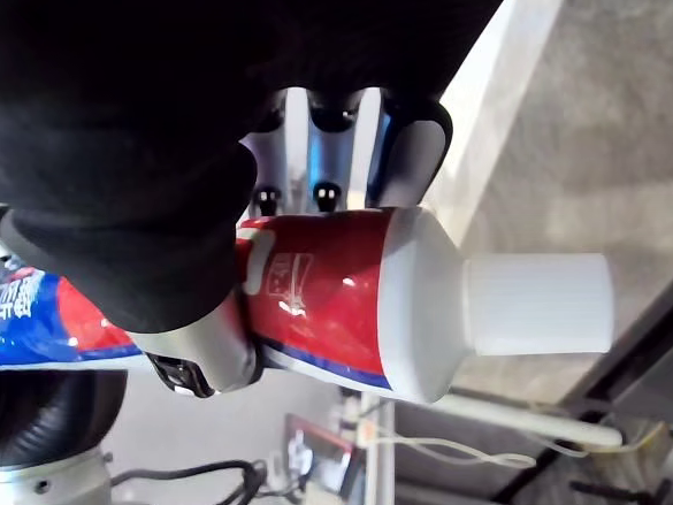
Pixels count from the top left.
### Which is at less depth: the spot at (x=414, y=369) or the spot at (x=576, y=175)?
The spot at (x=414, y=369)

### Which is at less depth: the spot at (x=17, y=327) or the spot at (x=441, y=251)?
The spot at (x=441, y=251)

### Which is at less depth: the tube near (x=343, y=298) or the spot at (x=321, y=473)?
The tube near (x=343, y=298)

